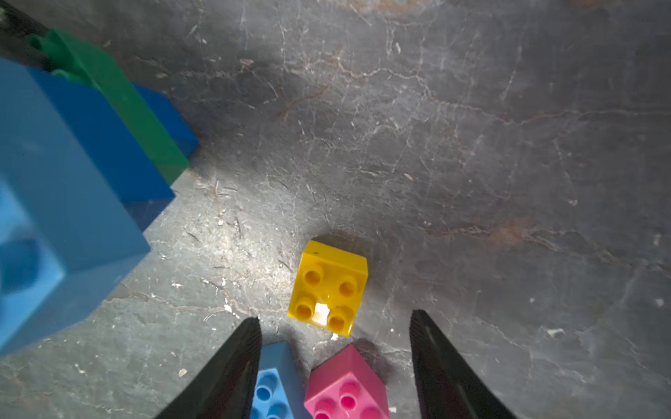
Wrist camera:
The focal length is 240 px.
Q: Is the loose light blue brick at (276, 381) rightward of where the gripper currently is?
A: no
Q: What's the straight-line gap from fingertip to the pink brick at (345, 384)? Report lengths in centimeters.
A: 4.0
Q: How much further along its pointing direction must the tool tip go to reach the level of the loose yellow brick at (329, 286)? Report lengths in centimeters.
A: 1.9
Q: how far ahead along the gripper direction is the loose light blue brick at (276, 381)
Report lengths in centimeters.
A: 0.8
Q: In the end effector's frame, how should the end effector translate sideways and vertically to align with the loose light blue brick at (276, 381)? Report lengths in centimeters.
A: 2.8 to the left; 4.3 down
